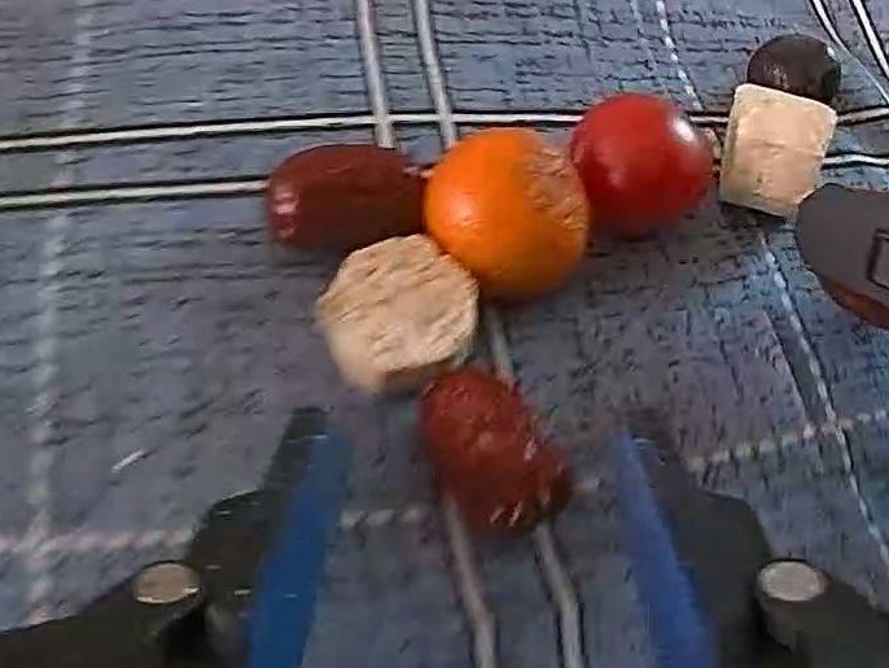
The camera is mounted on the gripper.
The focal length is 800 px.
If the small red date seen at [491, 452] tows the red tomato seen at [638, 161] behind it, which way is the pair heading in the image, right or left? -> Left.
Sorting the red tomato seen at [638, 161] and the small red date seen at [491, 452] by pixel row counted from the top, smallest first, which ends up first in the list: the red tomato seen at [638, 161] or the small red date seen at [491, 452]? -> The red tomato.
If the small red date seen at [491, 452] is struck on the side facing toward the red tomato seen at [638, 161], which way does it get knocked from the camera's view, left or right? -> Left.
